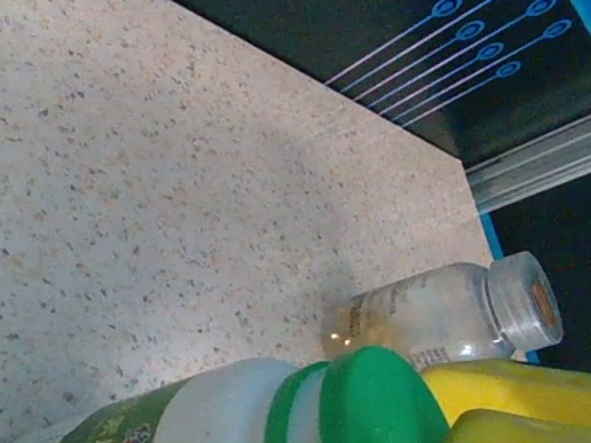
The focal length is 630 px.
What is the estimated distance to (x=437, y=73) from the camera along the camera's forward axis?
0.439 m

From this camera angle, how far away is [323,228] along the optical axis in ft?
1.109

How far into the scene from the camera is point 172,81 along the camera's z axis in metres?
0.277

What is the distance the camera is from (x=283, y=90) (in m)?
0.360

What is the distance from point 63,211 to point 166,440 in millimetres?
116

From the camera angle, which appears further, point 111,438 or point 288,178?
point 288,178

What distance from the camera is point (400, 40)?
0.389m

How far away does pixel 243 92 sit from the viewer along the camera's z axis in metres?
0.322

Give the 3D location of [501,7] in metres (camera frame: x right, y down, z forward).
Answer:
(0.121, -0.127, 0.387)

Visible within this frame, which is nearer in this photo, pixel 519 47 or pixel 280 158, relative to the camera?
pixel 280 158

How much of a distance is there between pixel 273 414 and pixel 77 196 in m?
0.134

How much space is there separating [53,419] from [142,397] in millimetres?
58

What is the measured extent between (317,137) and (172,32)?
0.371 ft

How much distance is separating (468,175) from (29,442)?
0.540 metres

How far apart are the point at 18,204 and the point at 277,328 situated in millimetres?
124

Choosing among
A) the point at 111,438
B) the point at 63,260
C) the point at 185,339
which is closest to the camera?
the point at 111,438

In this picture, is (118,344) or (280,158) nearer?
(118,344)

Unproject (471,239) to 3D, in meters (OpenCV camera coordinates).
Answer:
(0.147, 0.016, 0.539)

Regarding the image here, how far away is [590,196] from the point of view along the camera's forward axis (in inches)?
23.26

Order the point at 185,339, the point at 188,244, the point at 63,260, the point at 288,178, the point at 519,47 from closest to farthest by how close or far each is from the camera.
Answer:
the point at 63,260
the point at 185,339
the point at 188,244
the point at 288,178
the point at 519,47

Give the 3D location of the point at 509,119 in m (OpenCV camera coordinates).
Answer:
(0.178, -0.084, 0.542)

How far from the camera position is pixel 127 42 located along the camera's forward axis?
261 mm

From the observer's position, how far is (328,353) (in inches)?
11.47
